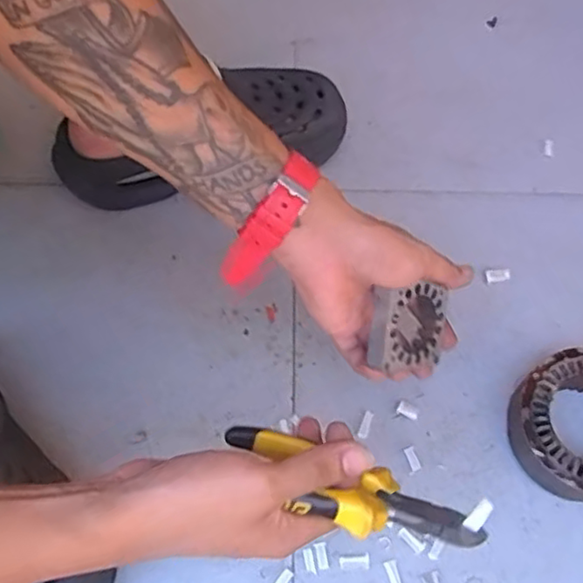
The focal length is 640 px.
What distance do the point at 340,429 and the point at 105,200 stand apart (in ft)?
1.238

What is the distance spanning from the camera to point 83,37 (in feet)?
1.153

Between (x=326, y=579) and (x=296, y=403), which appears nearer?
(x=326, y=579)

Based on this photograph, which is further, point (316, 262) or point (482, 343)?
point (482, 343)

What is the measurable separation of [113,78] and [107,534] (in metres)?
0.233

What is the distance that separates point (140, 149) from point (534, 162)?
450 mm

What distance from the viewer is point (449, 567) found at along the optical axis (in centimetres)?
47.0

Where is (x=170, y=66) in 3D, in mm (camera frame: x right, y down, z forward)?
(-64, -120, 367)

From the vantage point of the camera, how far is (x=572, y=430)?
52.9cm

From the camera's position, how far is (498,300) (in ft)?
1.951

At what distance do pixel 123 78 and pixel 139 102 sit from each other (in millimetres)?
14

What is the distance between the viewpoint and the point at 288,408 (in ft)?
1.775

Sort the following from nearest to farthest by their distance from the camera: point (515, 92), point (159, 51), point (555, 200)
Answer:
point (159, 51), point (555, 200), point (515, 92)

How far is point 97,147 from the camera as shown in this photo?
60.4 centimetres

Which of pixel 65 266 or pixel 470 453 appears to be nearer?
pixel 470 453

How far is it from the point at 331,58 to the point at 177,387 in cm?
42.1

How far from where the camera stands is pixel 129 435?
53.2 cm

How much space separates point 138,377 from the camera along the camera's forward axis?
55.9cm

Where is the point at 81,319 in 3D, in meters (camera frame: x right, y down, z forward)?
(-0.186, 0.027, 0.592)

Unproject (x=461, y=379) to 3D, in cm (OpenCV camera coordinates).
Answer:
(15.0, 7.8, 55.0)

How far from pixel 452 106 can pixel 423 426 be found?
0.369 metres

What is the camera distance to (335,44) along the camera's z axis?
29.87 inches

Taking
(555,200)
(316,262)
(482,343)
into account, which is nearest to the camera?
(316,262)
